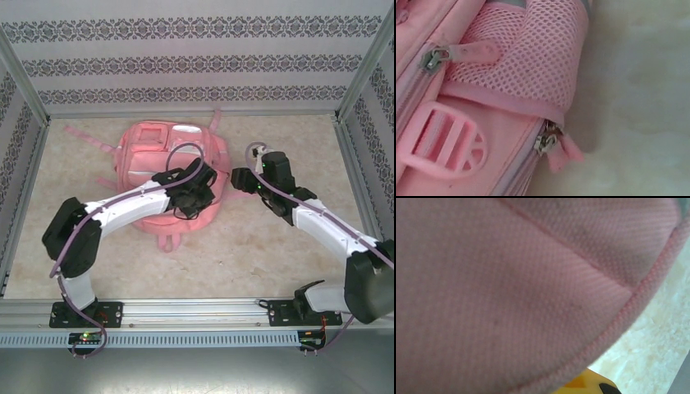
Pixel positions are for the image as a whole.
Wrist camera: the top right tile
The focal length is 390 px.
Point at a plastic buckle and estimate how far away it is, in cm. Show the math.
Pixel: (442, 141)
Edges: (408, 127), (484, 161)
Span in the image = √((484 - 408)² + (161 - 127)²) = 83 px
Physical span ≈ 4.1 cm
Distance from the camera = focal length × physical span / span in the image = 390 × 4.1 / 83 = 19.3 cm
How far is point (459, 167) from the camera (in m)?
0.185
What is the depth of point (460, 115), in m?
0.190
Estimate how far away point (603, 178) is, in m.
0.241
